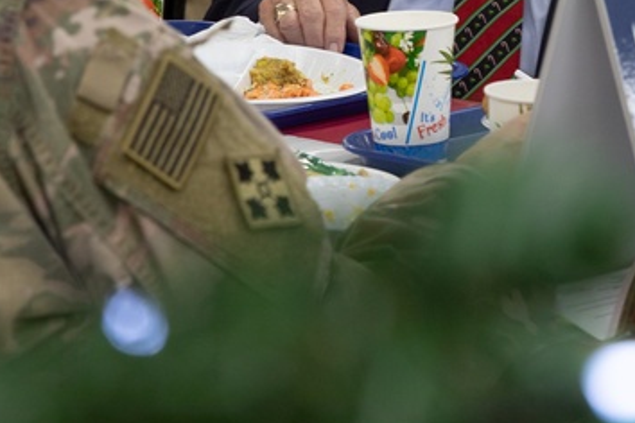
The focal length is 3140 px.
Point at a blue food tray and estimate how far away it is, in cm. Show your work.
Location: (422, 155)
Edges: (354, 155), (485, 131)
Span in pixels = sqrt((485 - 354)**2 + (155 - 131)**2) = 133 px
True span ~ 13.8 cm
Depth = focal length * true span / span in pixels = 3140 * 13.8 / 133 = 325.8 cm
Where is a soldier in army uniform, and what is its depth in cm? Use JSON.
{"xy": [63, 165], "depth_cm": 221.5}
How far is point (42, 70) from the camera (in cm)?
218.5
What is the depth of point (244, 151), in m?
2.271
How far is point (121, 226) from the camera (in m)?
2.239
